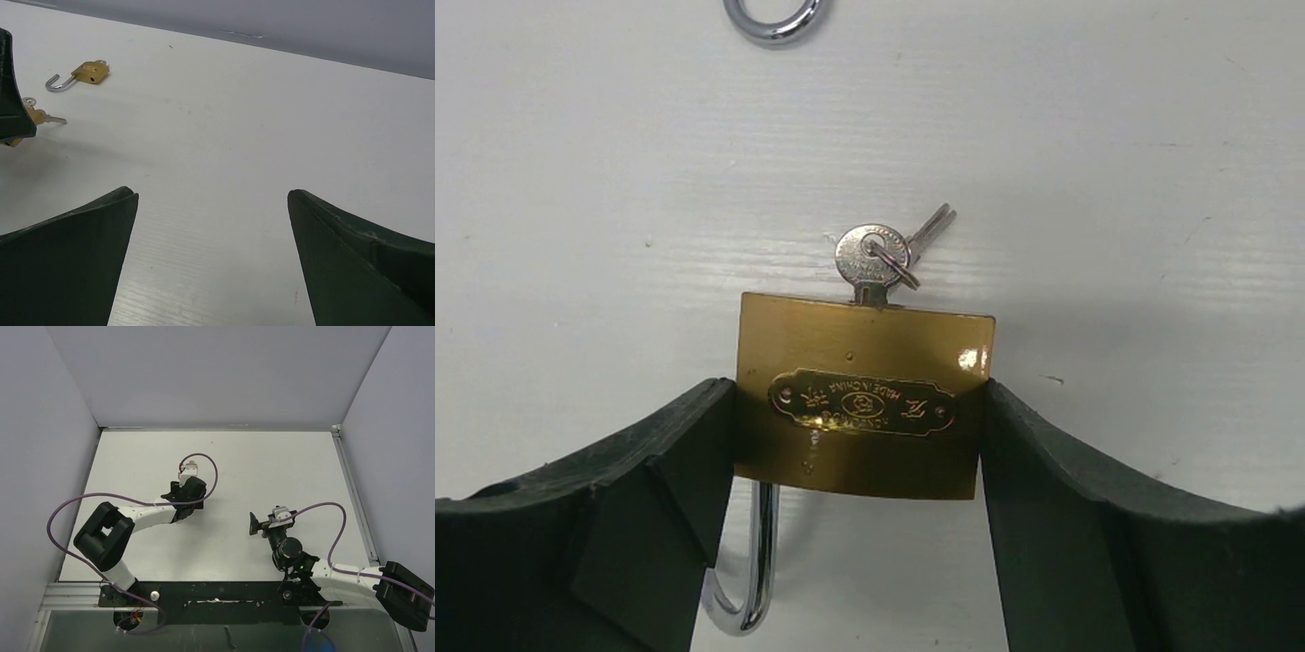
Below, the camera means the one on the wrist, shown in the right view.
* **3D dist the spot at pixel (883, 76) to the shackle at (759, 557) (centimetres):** 16.1
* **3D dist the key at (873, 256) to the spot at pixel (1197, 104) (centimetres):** 12.7
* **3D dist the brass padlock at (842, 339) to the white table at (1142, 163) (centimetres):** 12.3
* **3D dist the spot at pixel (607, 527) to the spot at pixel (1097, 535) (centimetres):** 6.6
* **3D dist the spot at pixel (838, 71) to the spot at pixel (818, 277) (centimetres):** 7.3
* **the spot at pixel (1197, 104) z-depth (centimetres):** 17.8
